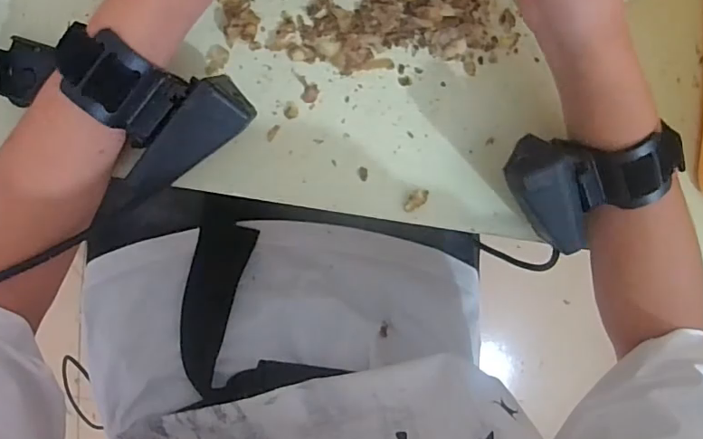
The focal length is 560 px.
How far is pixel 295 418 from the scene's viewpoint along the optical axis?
36.3cm

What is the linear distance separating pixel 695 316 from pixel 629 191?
0.114 m

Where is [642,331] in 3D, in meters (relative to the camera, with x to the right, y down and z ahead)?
(0.187, 0.072, 0.317)

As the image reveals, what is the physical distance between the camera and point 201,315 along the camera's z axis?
0.409m

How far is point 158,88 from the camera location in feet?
0.801

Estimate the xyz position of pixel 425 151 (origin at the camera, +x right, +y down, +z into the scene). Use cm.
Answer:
(4.3, -3.9, 31.6)

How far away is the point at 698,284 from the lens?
302 millimetres

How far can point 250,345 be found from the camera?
401 millimetres

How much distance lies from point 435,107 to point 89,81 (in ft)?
0.620

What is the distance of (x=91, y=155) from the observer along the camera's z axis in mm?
245

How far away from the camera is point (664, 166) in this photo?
0.850 ft

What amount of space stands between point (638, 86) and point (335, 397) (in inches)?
10.66

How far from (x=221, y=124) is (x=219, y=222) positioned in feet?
0.690

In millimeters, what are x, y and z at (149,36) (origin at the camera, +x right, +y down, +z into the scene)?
(-89, -82, 227)

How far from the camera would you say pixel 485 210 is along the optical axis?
12.94 inches

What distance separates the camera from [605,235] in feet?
1.026
